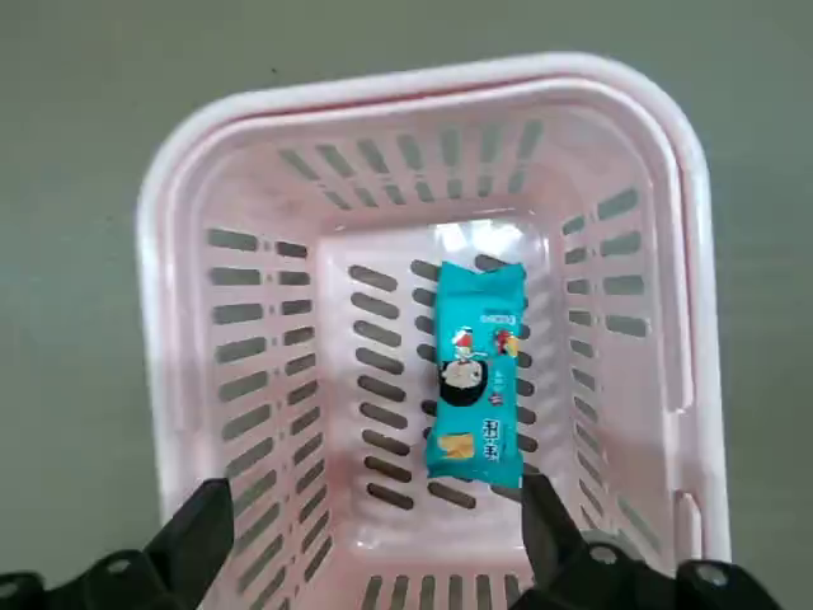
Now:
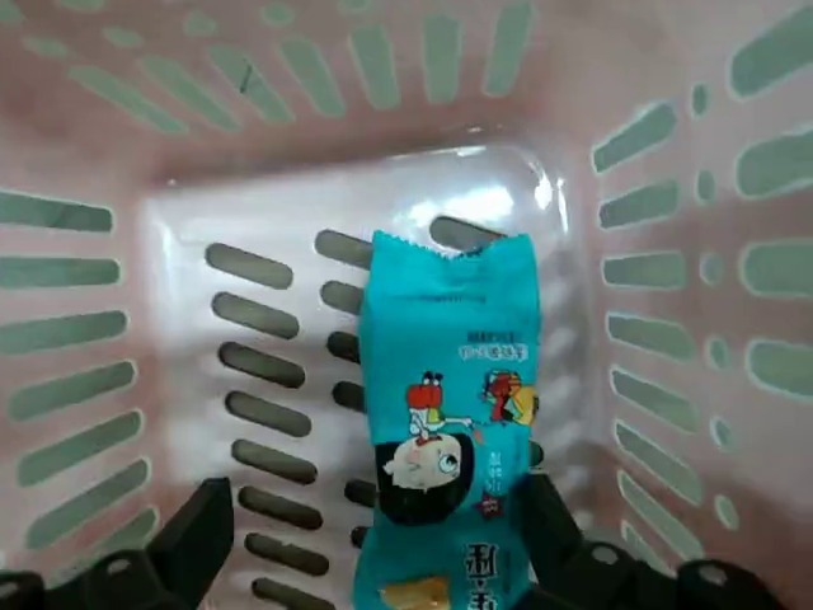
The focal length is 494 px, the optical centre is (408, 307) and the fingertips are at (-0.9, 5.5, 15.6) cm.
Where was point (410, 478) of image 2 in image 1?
[454, 381]
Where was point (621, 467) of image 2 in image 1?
[574, 390]
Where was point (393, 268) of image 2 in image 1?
[455, 282]
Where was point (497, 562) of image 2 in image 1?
[499, 430]
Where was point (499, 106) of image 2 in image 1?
[515, 199]
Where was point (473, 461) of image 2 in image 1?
[487, 375]
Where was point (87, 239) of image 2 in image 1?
[295, 261]
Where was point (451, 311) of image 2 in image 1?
[477, 300]
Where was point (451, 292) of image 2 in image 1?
[478, 291]
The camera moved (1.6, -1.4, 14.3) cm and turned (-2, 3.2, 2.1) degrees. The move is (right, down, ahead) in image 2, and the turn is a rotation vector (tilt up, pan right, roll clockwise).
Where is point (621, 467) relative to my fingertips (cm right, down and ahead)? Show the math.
Match in image 1: (574, 390)
Lens distortion: small
Corrected for the turn = (574, 390) rotated by (2, -3.2, -2.1) degrees = (546, 366)
Parallax in y = 366 − 467 = -101 px
Pixels from centre = 366 − 307 = 59 px
Depth = (focal length × move down − pixels from centre × move ahead) ÷ parallax = (494 × (-1.4) − 59 × 14.3) ÷ (-101) = (-691.6 − 843.7) ÷ (-101) = -1535.3 ÷ (-101) = 15.2 cm
Right of the camera = (x − centre x) × depth ÷ focal length = (621 − 408) × 15.2 ÷ 494 = 6.6 cm
Down from the camera = (y − centre y) × depth ÷ focal length = (467 − 307) × 15.2 ÷ 494 = 4.9 cm
From the fingertips = (right, down, depth) − fingertips = (6.6, 4.9, 15.2) − (-0.9, 5.5, 15.6) = (7.5, -0.6, -0.4) cm
Is that point where the fingertips would close? no
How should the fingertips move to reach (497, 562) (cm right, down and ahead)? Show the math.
Match in image 1: (499, 430)
Lens distortion: small
Corrected for the turn = (499, 430) rotated by (2, -3.2, -2.1) degrees = (474, 408)
Parallax in y = 408 − 562 = -154 px
Pixels from centre = 408 − 307 = 101 px
Depth = (focal length × move down − pixels from centre × move ahead) ÷ parallax = (494 × (-1.4) − 101 × 14.3) ÷ (-154) = (-691.6 − 1444.3) ÷ (-154) = -2135.9 ÷ (-154) = 13.9 cm
Right of the camera = (x − centre x) × depth ÷ focal length = (497 − 408) × 13.9 ÷ 494 = 2.5 cm
Down from the camera = (y − centre y) × depth ÷ focal length = (562 − 307) × 13.9 ÷ 494 = 7.2 cm
From the fingertips = (right, down, depth) − fingertips = (2.5, 7.2, 13.9) − (-0.9, 5.5, 15.6) = (3.4, 1.7, -1.7) cm
Is that point where the fingertips would close? maybe
